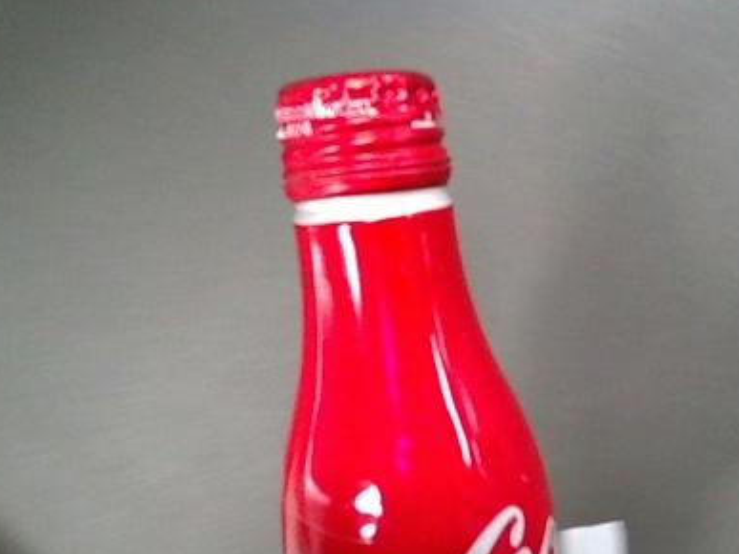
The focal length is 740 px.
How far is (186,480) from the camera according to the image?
0.245 meters

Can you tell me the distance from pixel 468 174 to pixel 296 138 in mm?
117

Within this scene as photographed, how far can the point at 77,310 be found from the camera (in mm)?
251

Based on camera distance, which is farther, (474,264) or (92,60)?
(92,60)

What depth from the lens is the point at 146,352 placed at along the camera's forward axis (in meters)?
0.247

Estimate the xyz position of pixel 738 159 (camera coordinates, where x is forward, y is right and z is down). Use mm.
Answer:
(210, 109, -35)

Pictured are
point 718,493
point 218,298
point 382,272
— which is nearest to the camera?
point 382,272

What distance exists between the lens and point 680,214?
0.698 ft

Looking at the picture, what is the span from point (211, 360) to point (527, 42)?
139 mm

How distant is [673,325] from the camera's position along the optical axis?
213mm

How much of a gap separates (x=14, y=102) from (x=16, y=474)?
0.396ft

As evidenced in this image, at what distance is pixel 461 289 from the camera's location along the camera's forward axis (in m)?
0.120

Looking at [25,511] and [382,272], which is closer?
[382,272]

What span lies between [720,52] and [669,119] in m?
0.024

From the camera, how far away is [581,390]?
0.714 feet

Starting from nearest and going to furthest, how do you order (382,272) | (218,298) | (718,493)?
1. (382,272)
2. (718,493)
3. (218,298)

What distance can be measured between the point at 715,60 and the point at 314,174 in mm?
153

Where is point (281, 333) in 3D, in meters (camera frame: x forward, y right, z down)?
(0.238, -0.027, 0.018)

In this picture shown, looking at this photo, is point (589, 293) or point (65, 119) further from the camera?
point (65, 119)

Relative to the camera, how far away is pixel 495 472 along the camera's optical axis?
114 millimetres

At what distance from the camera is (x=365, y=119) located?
0.112 metres

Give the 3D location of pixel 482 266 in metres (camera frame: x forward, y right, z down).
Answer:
(0.225, 0.035, -0.003)

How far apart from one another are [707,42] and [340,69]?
109mm
